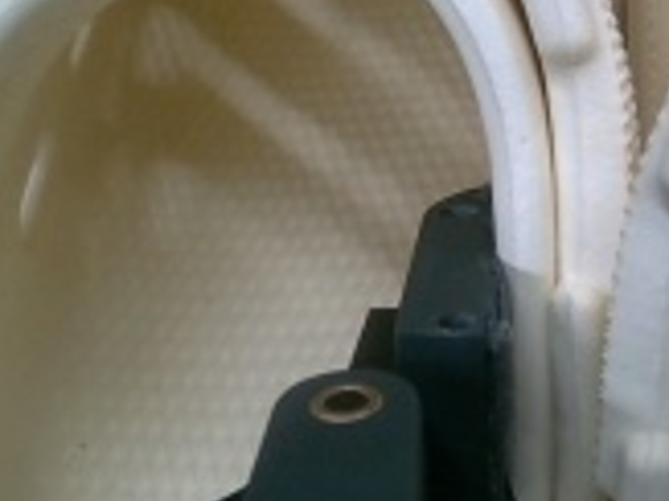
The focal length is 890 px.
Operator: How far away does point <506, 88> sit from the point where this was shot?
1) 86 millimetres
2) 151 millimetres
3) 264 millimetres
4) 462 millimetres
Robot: 1
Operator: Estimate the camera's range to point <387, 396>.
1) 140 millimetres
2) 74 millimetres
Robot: 2
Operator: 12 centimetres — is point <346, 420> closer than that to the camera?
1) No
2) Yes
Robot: 2
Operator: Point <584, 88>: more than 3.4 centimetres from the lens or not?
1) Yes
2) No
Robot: 1
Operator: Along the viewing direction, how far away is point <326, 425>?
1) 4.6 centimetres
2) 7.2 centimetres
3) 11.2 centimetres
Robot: 2
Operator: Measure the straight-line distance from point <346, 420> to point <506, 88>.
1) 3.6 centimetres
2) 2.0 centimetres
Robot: 1
